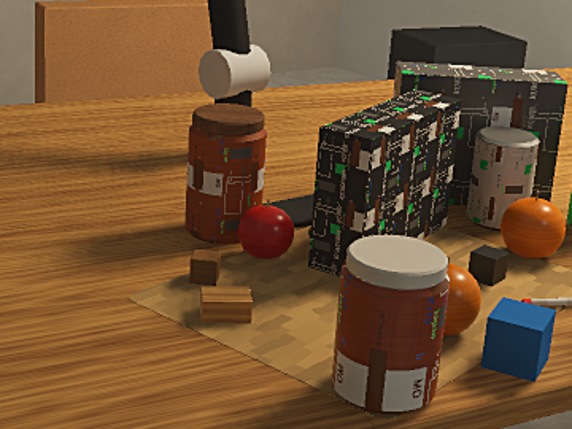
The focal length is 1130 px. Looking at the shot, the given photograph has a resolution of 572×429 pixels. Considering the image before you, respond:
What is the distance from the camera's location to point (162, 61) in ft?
8.99

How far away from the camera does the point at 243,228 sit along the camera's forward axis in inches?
46.75

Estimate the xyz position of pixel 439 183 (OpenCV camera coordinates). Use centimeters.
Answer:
(17.6, -3.6, 129.1)

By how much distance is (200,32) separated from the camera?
9.063 ft

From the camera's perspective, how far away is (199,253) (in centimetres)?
114.3

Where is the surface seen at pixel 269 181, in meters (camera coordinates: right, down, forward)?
(-0.021, -0.042, 1.445)

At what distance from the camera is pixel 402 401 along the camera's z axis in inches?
36.12

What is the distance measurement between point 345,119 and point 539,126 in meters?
0.32

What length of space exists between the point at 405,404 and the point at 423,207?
1.277 feet

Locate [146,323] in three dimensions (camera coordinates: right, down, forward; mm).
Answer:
(-129, 101, 1052)

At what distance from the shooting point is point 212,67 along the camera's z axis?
146.3 cm

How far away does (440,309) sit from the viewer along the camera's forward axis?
90.7cm

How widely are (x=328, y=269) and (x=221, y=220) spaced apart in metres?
0.13

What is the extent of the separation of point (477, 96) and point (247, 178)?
328 millimetres

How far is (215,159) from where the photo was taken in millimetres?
1202

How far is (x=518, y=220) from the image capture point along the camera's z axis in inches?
48.48
